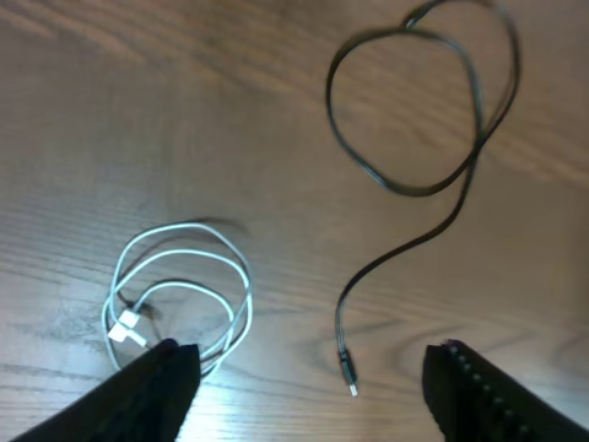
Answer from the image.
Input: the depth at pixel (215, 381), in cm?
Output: 36 centimeters
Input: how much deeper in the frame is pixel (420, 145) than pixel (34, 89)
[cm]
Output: 9 centimeters
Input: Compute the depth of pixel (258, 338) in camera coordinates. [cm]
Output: 37 centimeters
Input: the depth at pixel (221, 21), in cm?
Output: 32 centimeters
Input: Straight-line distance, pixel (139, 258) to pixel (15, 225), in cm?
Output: 9 centimeters
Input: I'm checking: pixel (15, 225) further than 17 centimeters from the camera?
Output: yes
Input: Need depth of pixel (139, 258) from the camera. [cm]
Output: 33 centimeters
